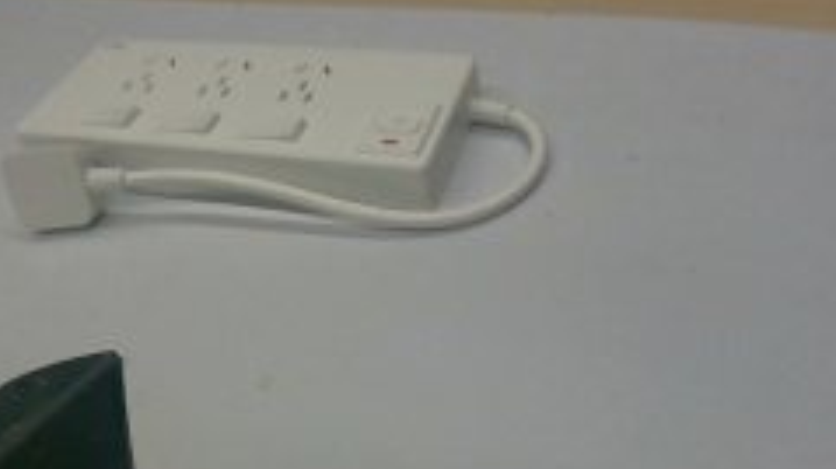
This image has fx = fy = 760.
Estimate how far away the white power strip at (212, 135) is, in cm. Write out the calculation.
True span: about 24.8 cm
Endpoints: (22, 137), (536, 132)
Span in pixels = sqrt((536 - 22)^2 + (137 - 132)^2) = 514 px
Depth = focal length * true span / span in pixels = 760 * 24.8 / 514 = 36.7 cm
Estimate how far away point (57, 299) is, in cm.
32.2
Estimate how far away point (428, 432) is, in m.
0.258
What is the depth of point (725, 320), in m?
0.274
